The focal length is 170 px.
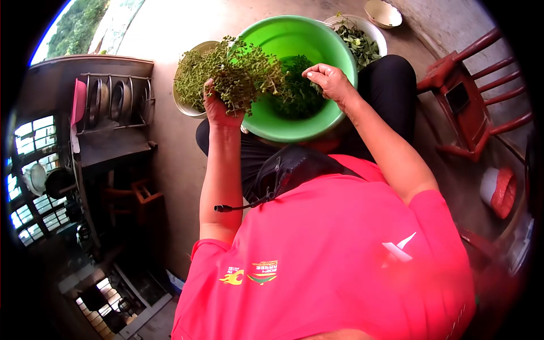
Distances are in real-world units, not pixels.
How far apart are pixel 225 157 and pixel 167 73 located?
1225 mm

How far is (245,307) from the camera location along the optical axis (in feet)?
0.452

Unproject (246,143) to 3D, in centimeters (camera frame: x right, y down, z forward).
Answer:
(-7.7, -8.6, 48.5)

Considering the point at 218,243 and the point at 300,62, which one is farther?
the point at 300,62

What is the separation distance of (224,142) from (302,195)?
7.07 inches

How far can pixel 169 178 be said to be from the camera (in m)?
1.128

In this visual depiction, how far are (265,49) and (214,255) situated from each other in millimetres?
578

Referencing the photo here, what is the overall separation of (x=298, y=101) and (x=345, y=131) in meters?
0.207

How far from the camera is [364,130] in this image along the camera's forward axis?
293 millimetres

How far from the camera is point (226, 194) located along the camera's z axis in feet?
1.082

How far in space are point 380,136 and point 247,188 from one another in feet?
1.182

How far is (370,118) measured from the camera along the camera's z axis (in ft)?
0.893

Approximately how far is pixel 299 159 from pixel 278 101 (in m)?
0.344

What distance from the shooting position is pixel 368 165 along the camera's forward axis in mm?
338

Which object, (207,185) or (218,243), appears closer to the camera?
(218,243)

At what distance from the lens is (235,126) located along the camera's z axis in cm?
32.7

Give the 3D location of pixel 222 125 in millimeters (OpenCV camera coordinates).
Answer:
(-100, -93, 320)

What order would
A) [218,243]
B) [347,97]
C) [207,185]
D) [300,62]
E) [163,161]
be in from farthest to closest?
[163,161] > [300,62] > [207,185] > [347,97] > [218,243]

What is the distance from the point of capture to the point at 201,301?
15.3 cm

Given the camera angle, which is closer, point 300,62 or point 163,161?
point 300,62

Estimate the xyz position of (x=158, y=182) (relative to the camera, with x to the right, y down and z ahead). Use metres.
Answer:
(-0.915, 0.074, 1.164)

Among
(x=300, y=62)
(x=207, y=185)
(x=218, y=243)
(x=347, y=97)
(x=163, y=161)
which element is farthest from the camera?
(x=163, y=161)

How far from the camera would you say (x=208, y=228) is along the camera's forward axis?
32.4 cm
